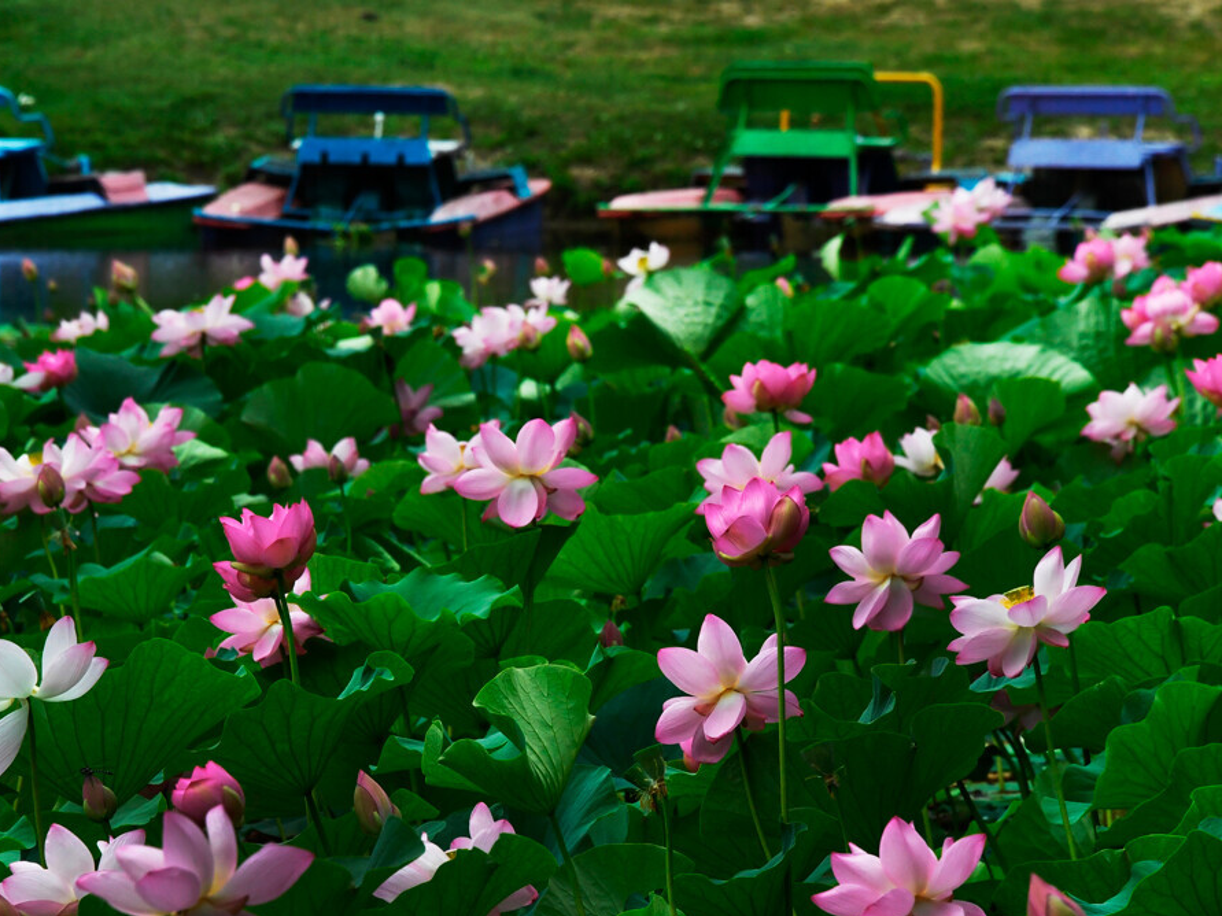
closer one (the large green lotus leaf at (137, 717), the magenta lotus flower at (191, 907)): magenta lotus flower
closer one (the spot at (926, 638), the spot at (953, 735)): spot at (953, 735)
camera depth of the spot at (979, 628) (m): 2.4
